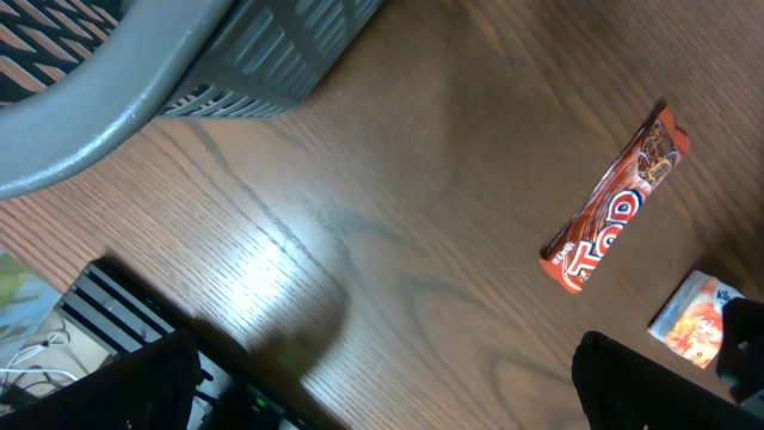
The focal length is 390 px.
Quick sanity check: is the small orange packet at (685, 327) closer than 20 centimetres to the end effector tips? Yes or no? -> No.
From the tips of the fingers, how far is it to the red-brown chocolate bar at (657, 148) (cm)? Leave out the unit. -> 36.8
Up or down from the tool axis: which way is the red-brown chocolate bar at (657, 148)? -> down
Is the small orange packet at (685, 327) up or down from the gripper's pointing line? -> down
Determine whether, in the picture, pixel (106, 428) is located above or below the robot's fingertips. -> Below.
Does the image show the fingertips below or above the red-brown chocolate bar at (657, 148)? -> Below.
